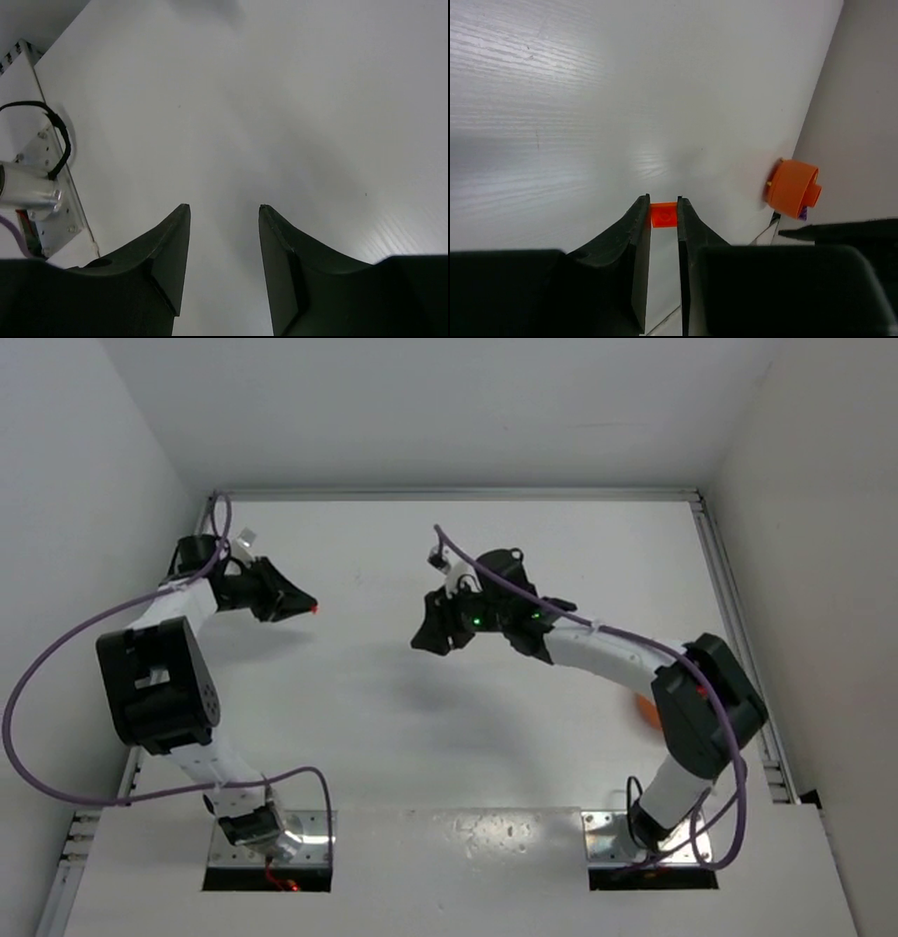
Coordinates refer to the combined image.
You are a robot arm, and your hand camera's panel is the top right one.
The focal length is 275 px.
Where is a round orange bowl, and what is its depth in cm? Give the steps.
Position in the image: (791, 187)
Edge pixels: (784, 214), (801, 162)
Span in pixels = sqrt((801 - 784)^2 + (214 - 162)^2) = 55 px
True span ≈ 14.1 cm
Distance from the camera = focal length * true span / span in pixels = 275 * 14.1 / 55 = 70.5 cm
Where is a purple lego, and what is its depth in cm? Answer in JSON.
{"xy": [803, 216], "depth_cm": 72.9}
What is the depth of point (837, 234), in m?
0.309
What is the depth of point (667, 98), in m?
0.291
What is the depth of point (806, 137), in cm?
89.2
